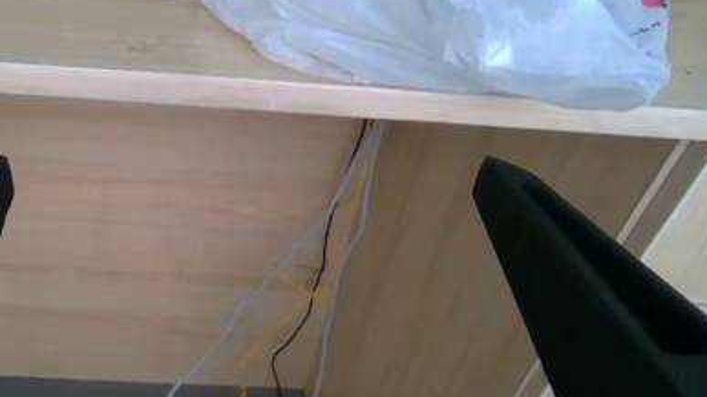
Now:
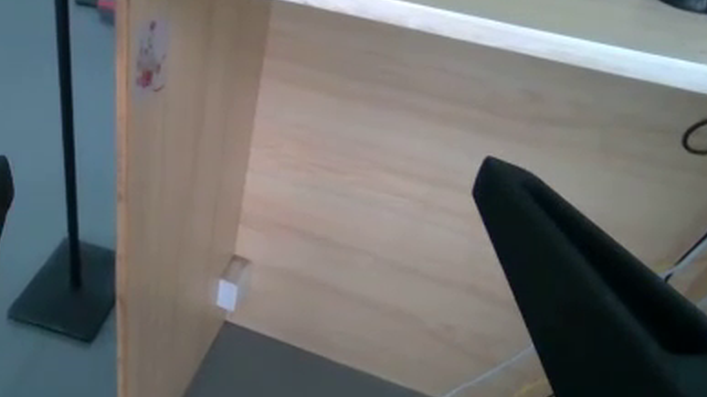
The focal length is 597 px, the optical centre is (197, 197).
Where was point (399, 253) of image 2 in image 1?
[95, 258]
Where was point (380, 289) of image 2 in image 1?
[93, 298]
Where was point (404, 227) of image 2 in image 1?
[90, 232]
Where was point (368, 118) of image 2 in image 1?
[6, 129]
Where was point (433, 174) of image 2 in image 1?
[96, 174]
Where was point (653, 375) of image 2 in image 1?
on the gripper
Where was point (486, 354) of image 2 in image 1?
[213, 330]
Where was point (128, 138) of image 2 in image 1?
out of view
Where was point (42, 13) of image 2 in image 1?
out of view
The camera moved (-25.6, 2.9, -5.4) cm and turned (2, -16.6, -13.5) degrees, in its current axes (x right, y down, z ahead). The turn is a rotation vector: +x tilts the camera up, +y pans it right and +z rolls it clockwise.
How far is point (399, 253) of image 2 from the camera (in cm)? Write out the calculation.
Same point in image 1: (95, 258)
Lens distortion: small
Without the rotation = (95, 258) rotated by (-2, 16.6, 13.5) degrees = (254, 273)
Shift in x = 254 - 399 = -145 px
Pixels from centre = 254 - 197 = 57 px
Depth = (focal length · move right - pixels from centre · move ahead) / shift = (597 · (-25.6) - 57 · (-5.4)) / (-145) = (-15283.2 - (-307.8)) / (-145) = -14975.4 / (-145) = 103.3 cm
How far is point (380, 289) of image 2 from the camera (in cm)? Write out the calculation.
Same point in image 1: (93, 298)
Lens distortion: small
Without the rotation = (93, 298) rotated by (-2, 16.6, 13.5) degrees = (243, 311)
Shift in x = 243 - 380 = -137 px
Pixels from centre = 243 - 197 = 46 px
Depth = (focal length · move right - pixels from centre · move ahead) / shift = (597 · (-25.6) - 46 · (-5.4)) / (-137) = (-15283.2 - (-248.4)) / (-137) = -15034.8 / (-137) = 109.7 cm
